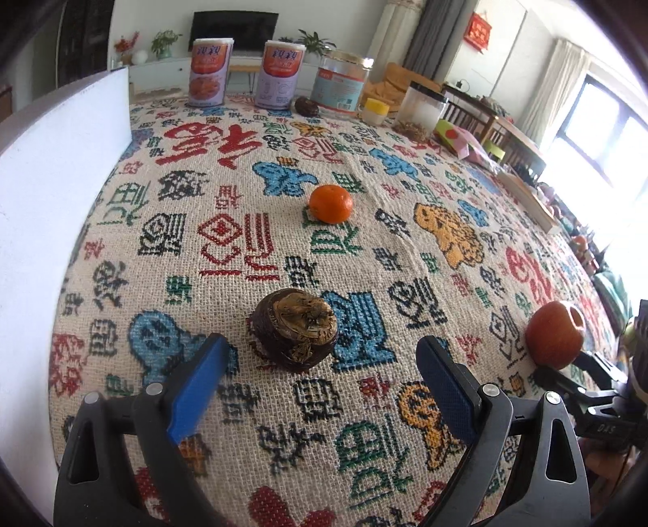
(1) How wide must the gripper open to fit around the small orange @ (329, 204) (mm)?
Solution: It's about 33 millimeters across.
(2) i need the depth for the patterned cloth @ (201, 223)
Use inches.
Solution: I'd say 6.3 inches.
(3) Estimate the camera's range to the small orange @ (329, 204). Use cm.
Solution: The small orange @ (329, 204) sits about 17.9 centimeters away.
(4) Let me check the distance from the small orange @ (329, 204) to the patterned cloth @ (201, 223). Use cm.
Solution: Roughly 9.4 centimeters in a straight line.
